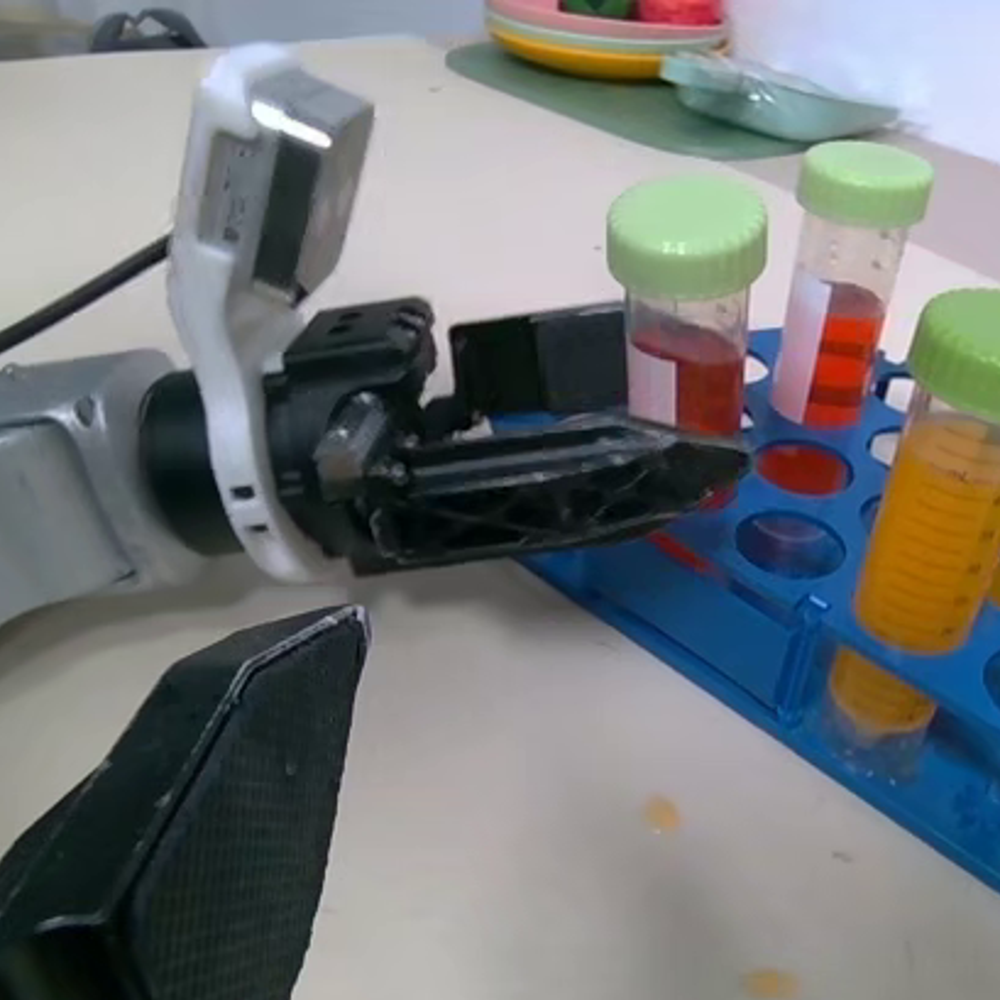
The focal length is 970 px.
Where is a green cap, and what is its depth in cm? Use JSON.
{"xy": [688, 238], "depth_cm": 20.4}
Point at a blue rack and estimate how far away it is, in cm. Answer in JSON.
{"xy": [764, 634], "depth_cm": 23.9}
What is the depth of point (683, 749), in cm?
24.4
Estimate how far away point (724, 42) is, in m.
0.741
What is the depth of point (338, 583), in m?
0.280
